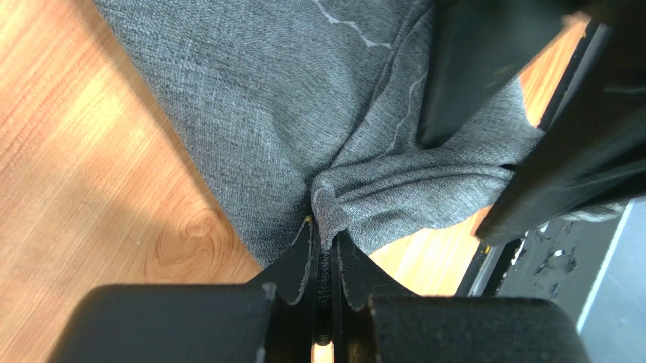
What's nearer the camera in this picture, the point at (293,187) or the point at (608,195)?
A. the point at (293,187)
B. the point at (608,195)

B

which one is more distant the point at (382,20) or the point at (133,147)
A. the point at (382,20)
B. the point at (133,147)

A

How far apart, point to point, are the point at (133,147) and the point at (436,133)?
A. 869 mm
B. 459 mm
C. 128 mm
D. 242 mm

C

Where along the depth axis is the point at (290,129), counting from the camera?
A. 85 mm
B. 51 mm
C. 143 mm

C

Compute the depth of the point at (436,133) in camera coordinates.
A. 268 mm
B. 475 mm
C. 86 mm
D. 152 mm

D

80 mm: is the point at (282,230) farther than that from the camera?
A. Yes
B. No

A

